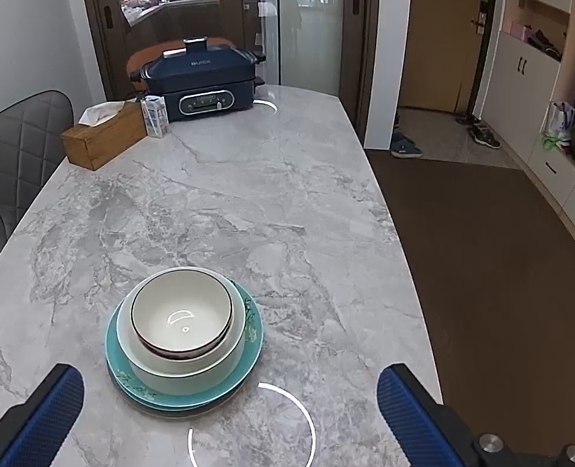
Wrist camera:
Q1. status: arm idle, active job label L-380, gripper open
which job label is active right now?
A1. L-380

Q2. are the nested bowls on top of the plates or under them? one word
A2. On

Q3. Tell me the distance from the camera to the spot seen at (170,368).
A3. 352 mm

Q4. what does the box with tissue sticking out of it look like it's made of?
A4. Brown wood

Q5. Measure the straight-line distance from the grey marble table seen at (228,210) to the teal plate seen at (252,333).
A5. 299 mm

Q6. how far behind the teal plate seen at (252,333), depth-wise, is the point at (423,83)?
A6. 2665 mm

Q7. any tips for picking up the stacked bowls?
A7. Grip gently by the rim and lift one at a time, since they look breakable.

